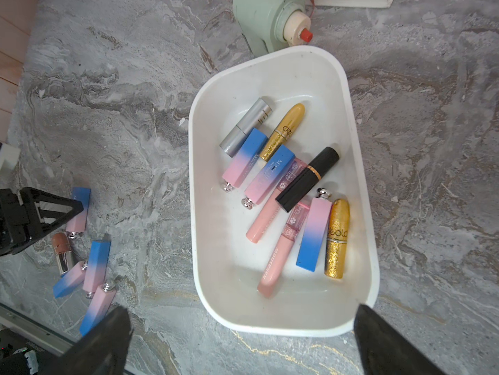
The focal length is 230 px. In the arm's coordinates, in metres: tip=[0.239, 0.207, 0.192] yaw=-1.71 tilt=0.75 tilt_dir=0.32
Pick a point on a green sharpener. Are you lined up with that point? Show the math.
Green sharpener: pixel (269, 14)
Spot straight below the gripper: (304, 270)
Offset right in the picture ≈ -0.015 m
Offset up in the picture ≈ 0.231 m
Picture right, in the arm's axes = (cos(yaw), sin(yaw)) = (cos(-1.71), sin(-1.71)) = (-0.139, -0.990)
Picture up, in the arm's axes = (-sin(yaw), cos(yaw)) = (0.990, -0.139)
Move = offset right × picture right + offset up × picture up = -0.015 × (-0.139, -0.990) + 0.231 × (0.990, -0.139) = (0.231, -0.017) m
New position = tip + move = (0.239, 0.207) + (0.231, -0.017) = (0.470, 0.190) m
Length of the move = √(0.231² + (-0.017)²) = 0.232 m
Lined up (within 0.02 m)? 0.232 ≥ 0.02, so no
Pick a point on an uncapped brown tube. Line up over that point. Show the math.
Uncapped brown tube: pixel (63, 250)
Spot straight below the gripper: (304, 270)
Offset right in the picture ≈ -0.390 m
Offset up in the picture ≈ 0.008 m
Picture right, in the arm's axes = (cos(yaw), sin(yaw)) = (cos(-1.71), sin(-1.71)) = (-0.139, -0.990)
Picture up, in the arm's axes = (-sin(yaw), cos(yaw)) = (0.990, -0.139)
Move = offset right × picture right + offset up × picture up = -0.390 × (-0.139, -0.990) + 0.008 × (0.990, -0.139) = (0.062, 0.385) m
New position = tip + move = (0.239, 0.207) + (0.062, 0.385) = (0.301, 0.592) m
Length of the move = √(0.062² + 0.385²) = 0.390 m
Lined up to begin with (within 0.02 m)? 0.390 ≥ 0.02, so no
